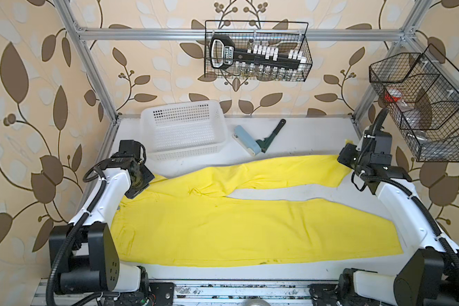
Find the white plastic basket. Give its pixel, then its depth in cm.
(173, 130), 118.0 cm
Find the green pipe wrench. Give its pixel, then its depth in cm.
(265, 143), 111.5 cm
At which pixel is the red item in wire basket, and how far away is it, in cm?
(395, 95), 82.2 cm
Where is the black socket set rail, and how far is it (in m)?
(223, 53), 0.865 m
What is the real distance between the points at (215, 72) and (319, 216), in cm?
70.9
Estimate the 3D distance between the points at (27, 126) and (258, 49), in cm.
73.3
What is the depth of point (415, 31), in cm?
90.3
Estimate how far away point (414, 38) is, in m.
0.896
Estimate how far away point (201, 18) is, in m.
0.906
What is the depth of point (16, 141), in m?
0.685
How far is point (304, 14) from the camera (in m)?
0.891
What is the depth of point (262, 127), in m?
1.189
